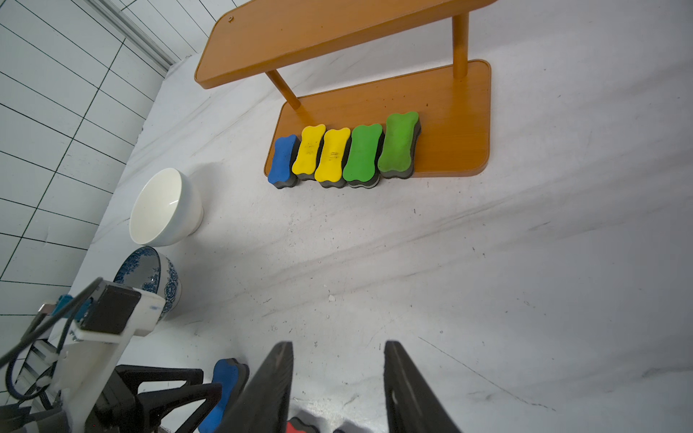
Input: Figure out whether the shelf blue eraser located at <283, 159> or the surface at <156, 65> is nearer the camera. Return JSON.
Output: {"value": "shelf blue eraser located at <283, 159>"}
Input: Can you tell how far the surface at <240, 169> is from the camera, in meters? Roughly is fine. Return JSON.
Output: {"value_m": 0.42}
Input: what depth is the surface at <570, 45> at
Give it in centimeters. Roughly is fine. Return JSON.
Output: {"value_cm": 26}
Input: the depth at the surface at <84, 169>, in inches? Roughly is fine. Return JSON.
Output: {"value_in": 23}
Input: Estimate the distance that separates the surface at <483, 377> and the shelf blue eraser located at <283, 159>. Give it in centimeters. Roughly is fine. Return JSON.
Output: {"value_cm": 31}
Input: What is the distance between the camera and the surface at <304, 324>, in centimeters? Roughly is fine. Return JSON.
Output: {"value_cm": 28}
